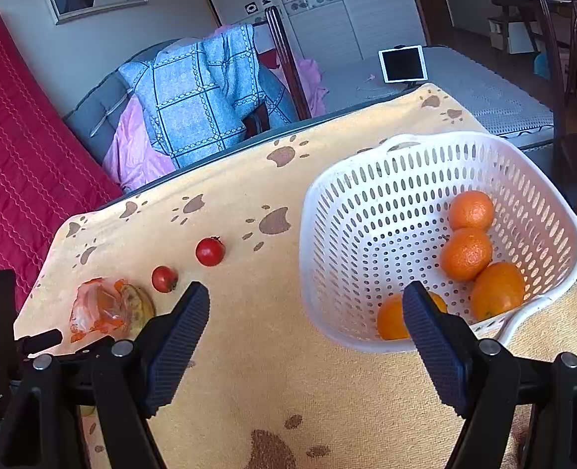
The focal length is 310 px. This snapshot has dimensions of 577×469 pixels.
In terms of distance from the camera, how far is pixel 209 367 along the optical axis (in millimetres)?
231

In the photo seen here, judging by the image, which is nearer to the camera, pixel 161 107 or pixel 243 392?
pixel 243 392

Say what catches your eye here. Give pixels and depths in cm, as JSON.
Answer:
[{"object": "white basket", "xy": [356, 199], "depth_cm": 24.9}, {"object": "wrapper", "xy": [95, 311], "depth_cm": 27.5}, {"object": "blue checked blanket", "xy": [207, 95], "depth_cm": 67.0}]

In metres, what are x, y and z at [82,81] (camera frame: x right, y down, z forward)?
(-1.233, -0.860, 1.333)

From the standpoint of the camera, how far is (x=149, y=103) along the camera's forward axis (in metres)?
0.753

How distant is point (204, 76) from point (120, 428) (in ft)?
2.495

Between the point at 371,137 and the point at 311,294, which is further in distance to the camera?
the point at 371,137

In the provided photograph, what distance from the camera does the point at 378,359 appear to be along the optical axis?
0.614 ft

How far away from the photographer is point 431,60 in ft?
5.229

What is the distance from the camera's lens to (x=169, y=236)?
0.400m

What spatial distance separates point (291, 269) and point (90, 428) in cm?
26.6

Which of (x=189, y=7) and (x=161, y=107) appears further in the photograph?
(x=189, y=7)

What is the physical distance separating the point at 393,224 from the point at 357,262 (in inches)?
1.92

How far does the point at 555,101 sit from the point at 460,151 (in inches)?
32.75

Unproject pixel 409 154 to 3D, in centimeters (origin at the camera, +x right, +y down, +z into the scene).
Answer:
(9.8, -6.4, 22.9)

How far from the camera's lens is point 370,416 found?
16.1 centimetres

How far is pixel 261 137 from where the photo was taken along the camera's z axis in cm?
52.7

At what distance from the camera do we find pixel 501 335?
3.97 inches
